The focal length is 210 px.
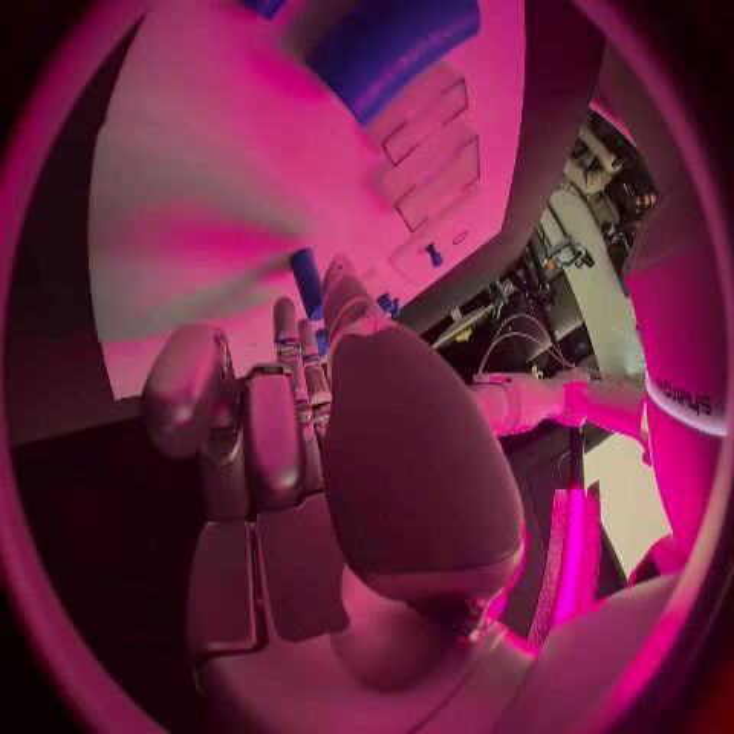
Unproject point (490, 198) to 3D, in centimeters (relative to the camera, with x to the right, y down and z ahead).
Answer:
(14.4, -15.2, 17.6)

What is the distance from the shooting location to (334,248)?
15.3cm

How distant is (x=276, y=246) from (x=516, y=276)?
78.0cm

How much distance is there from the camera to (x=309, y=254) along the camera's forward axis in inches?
4.97

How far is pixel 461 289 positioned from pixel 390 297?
30.1 cm

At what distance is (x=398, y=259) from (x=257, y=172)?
0.162 metres

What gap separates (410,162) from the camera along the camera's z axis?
97 millimetres

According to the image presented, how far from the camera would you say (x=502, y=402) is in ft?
1.161

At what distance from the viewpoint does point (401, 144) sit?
85 mm

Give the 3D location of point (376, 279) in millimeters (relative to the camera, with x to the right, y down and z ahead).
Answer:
(17, -79, 225)

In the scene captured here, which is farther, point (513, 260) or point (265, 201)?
point (513, 260)

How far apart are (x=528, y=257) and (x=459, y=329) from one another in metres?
1.145

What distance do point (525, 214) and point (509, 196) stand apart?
0.125 metres

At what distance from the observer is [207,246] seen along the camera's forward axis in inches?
3.55

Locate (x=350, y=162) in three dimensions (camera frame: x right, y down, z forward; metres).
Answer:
(-0.006, -0.093, 0.096)

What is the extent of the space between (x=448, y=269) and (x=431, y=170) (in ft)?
0.766

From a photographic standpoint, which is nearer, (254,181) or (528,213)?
(254,181)

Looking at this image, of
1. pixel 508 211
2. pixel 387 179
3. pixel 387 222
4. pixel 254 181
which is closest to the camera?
pixel 254 181

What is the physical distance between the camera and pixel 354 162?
0.316 feet

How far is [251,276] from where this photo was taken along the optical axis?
0.426 ft

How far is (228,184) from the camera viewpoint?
0.071 metres

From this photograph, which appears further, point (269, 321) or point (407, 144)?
point (269, 321)

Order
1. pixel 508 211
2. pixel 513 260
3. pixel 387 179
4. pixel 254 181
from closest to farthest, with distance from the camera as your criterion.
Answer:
pixel 254 181 → pixel 387 179 → pixel 508 211 → pixel 513 260
